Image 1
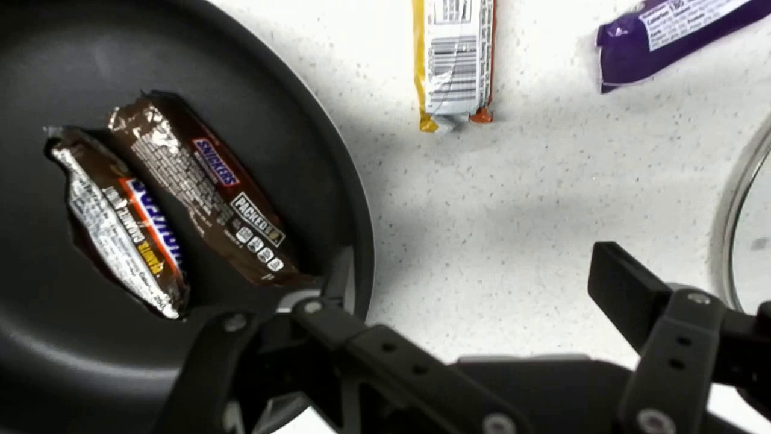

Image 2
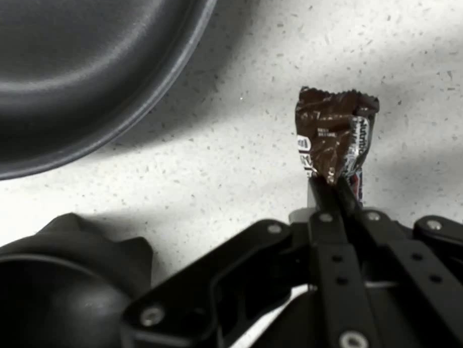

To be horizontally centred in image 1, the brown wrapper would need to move right.
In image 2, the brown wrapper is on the right.
